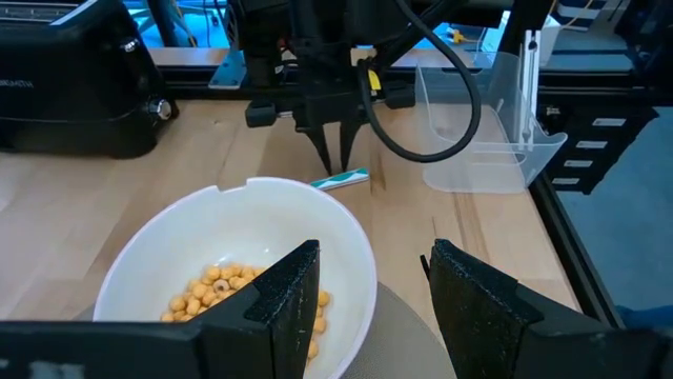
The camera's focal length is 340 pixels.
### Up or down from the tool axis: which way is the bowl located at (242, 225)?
down

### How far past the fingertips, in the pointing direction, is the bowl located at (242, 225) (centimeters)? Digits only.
17.6

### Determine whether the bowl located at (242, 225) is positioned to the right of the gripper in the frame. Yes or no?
no

